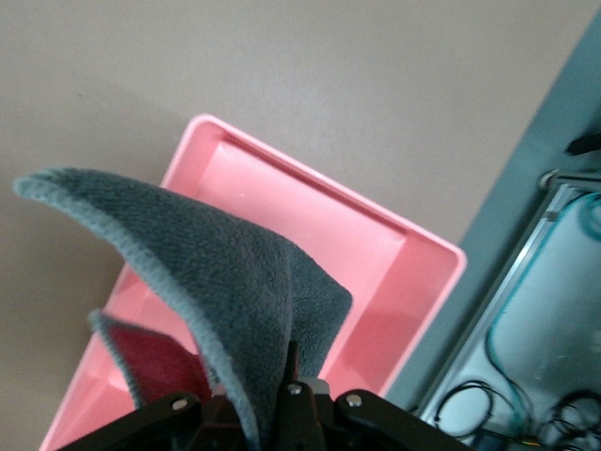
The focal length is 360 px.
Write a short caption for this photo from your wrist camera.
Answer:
Gripper holding a cloth over a bin
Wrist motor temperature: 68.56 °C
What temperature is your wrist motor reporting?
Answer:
68.56 °C
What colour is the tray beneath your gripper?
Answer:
The tray is pink.
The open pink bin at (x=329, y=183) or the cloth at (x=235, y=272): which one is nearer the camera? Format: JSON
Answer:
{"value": "cloth"}
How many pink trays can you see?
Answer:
There is one pink tray.
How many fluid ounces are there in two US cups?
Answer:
16 fluid ounces
